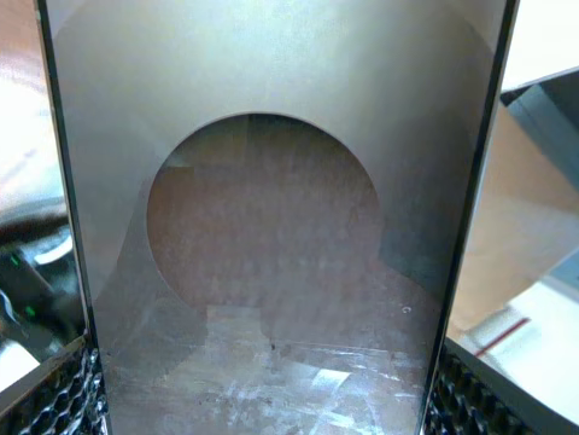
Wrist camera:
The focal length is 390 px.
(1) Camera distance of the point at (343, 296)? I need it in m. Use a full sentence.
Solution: The estimated depth of the point at (343, 296) from the camera is 0.087 m.
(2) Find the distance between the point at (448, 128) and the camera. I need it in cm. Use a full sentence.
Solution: The point at (448, 128) is at a depth of 7.5 cm.
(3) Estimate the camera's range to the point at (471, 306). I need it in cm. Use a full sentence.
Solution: The distance from the camera to the point at (471, 306) is 97.0 cm.
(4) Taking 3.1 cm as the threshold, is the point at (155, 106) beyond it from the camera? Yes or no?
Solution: Yes.
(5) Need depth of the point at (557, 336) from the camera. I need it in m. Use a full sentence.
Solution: The camera is separated from the point at (557, 336) by 2.259 m.
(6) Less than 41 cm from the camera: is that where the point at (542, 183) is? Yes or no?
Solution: No.
